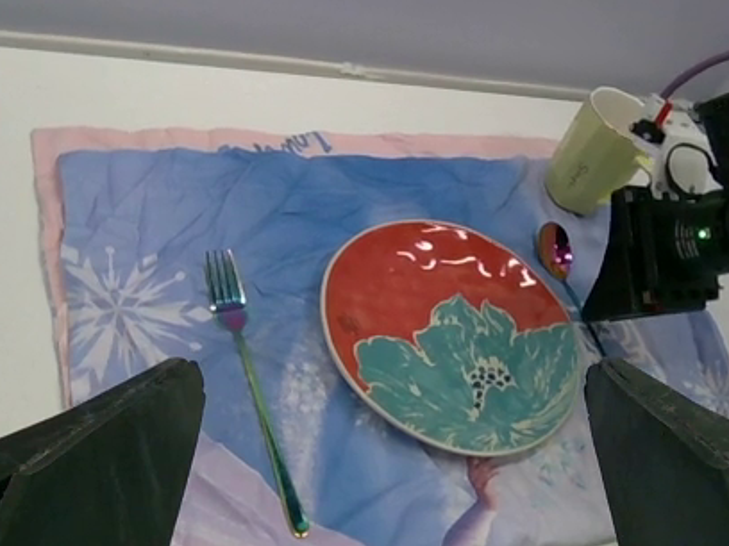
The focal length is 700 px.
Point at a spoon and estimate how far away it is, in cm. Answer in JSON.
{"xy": [553, 243], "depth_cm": 65.3}
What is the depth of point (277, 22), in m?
0.688
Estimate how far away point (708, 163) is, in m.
0.516
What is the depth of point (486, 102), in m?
0.795
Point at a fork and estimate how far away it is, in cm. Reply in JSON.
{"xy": [224, 282], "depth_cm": 50.5}
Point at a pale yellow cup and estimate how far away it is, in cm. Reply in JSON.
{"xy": [597, 157], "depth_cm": 66.2}
